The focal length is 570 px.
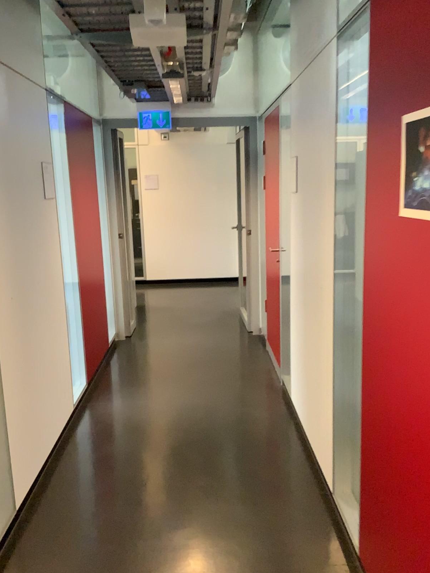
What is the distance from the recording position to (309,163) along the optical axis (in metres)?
2.84

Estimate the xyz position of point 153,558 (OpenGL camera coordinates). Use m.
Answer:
(-0.26, -1.16, -2.43)

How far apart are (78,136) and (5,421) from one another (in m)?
2.42

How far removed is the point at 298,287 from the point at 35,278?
1.46 metres

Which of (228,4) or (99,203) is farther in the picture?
(99,203)

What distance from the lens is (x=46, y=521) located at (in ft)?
8.96

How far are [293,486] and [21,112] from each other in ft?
8.05

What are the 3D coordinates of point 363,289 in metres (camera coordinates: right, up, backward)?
(0.52, -0.01, -2.00)

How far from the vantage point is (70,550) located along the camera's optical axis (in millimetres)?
2507

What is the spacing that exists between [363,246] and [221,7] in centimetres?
137

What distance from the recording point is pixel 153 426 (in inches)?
148

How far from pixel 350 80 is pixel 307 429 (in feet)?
5.78

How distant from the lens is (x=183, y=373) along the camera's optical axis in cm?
479

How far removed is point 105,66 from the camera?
4.08 m

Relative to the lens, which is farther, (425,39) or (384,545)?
(384,545)

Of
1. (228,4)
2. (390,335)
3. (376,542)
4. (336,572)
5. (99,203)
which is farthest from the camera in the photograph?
(99,203)

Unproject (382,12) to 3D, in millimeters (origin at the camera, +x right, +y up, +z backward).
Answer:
(528, 864, -1814)

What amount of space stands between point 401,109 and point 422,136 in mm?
141

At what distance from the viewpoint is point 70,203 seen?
13.3 ft

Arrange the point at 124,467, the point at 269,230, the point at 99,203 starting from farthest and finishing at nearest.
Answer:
the point at 99,203
the point at 269,230
the point at 124,467

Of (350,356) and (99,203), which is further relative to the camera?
(99,203)

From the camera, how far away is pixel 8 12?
9.64ft

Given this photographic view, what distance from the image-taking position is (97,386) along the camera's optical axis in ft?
14.8
